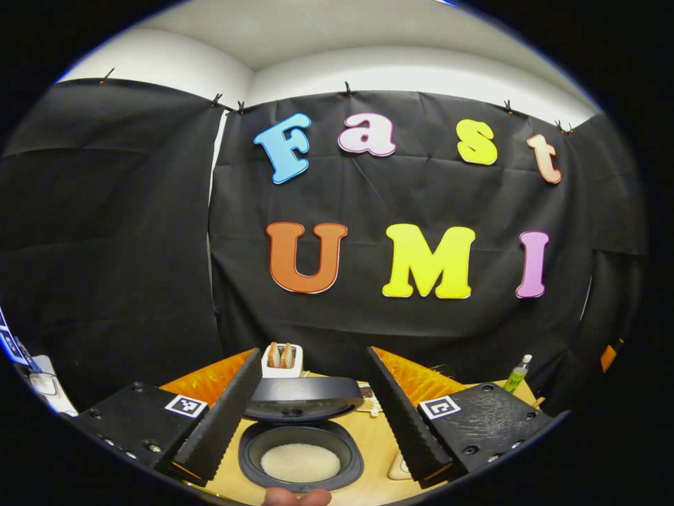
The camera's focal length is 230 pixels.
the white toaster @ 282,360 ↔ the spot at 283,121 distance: 104 cm
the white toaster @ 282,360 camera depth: 54 cm
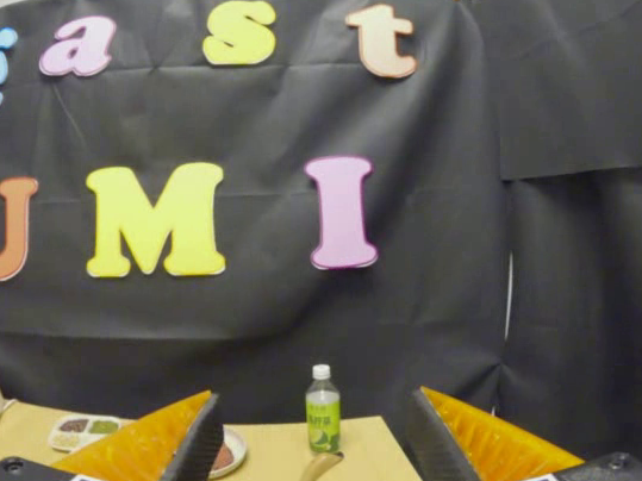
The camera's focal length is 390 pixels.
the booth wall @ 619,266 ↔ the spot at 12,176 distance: 149 cm
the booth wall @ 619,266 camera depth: 62 cm
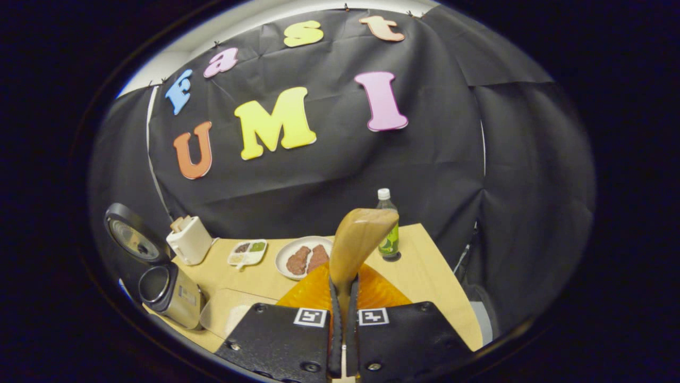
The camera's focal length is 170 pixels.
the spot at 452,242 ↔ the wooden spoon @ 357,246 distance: 89 cm
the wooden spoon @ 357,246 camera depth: 9 cm
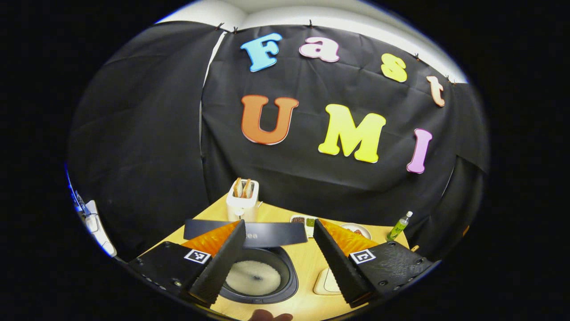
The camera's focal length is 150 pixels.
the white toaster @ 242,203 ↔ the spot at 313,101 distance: 61 cm
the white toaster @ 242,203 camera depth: 47 cm
